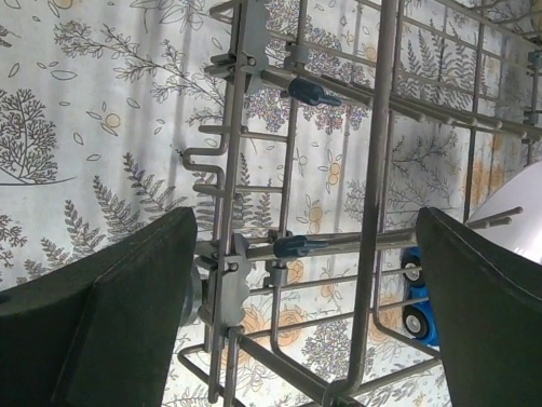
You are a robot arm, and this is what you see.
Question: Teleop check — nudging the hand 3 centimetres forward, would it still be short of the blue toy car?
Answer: Yes

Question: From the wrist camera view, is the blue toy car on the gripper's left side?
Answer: No

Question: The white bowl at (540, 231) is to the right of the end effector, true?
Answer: Yes

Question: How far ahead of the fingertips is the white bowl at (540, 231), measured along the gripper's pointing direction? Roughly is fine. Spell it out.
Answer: Eight centimetres

